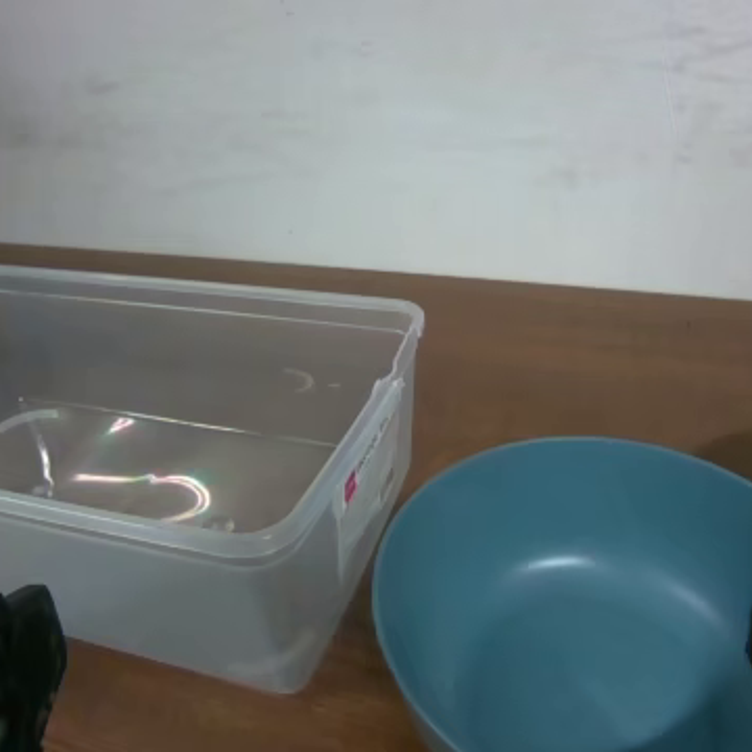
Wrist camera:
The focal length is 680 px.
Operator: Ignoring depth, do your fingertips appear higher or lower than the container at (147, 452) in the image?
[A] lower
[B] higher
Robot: [A] lower
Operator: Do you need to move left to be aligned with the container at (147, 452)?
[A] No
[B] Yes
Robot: [B] Yes
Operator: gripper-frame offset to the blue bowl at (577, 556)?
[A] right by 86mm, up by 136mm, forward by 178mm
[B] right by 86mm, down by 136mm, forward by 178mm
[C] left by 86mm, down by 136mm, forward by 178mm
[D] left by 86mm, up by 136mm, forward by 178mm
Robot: [B] right by 86mm, down by 136mm, forward by 178mm
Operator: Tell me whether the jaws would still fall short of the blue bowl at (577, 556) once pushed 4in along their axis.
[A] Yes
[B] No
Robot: [A] Yes
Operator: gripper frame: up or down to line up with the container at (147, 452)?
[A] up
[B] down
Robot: [B] down
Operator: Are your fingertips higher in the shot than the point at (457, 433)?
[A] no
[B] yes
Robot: [A] no
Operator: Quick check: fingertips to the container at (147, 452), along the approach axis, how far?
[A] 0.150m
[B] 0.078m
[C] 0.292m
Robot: [C] 0.292m
